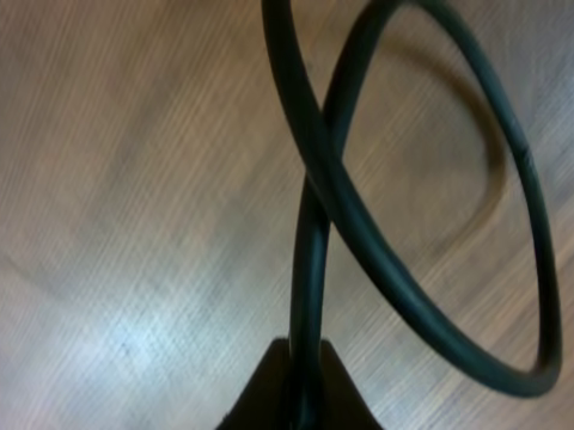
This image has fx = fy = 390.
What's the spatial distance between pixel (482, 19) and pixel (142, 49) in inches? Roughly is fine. 5
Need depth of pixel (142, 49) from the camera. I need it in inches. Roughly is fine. 6
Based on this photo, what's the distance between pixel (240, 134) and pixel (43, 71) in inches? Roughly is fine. 3
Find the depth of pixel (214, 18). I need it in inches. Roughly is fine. 6
